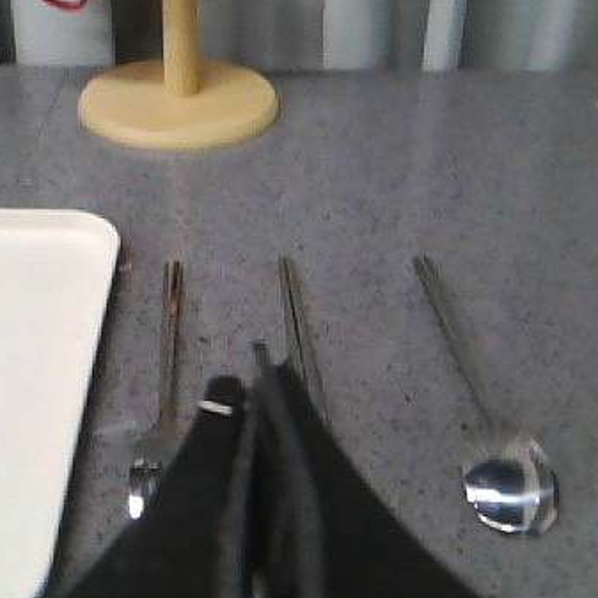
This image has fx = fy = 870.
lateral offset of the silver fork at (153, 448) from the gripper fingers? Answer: Left 4 cm.
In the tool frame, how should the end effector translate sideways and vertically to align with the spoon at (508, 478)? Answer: Right 10 cm; down 16 cm.
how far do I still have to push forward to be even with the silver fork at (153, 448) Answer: 20 cm.
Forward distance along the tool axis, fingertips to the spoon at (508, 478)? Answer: 19 cm.
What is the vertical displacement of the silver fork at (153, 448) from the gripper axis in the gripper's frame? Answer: Down 15 cm.
